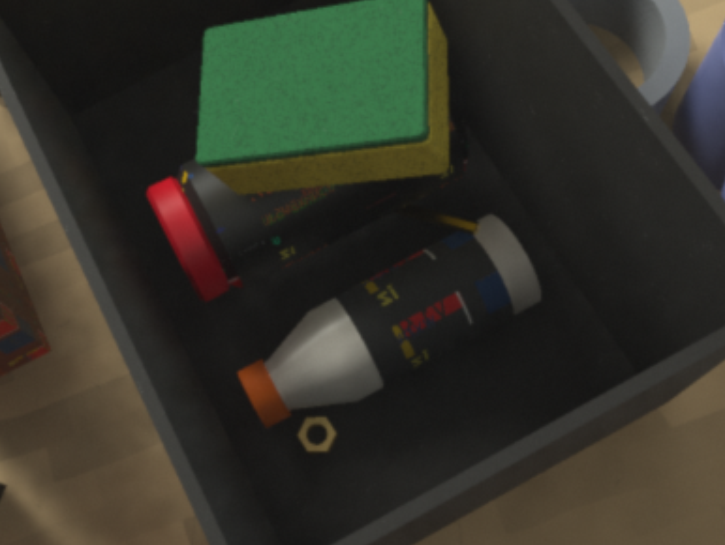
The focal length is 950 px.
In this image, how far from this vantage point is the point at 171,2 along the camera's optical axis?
496 millimetres

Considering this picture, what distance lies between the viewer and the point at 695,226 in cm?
34.2

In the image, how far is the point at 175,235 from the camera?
405 millimetres

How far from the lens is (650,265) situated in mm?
395

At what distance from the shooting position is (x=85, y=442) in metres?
0.480

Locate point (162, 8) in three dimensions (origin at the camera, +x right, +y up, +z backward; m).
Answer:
(-0.107, 0.140, -0.496)

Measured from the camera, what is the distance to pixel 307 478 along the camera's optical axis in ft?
1.532

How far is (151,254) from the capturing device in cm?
50.7

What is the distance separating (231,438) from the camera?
18.67 inches
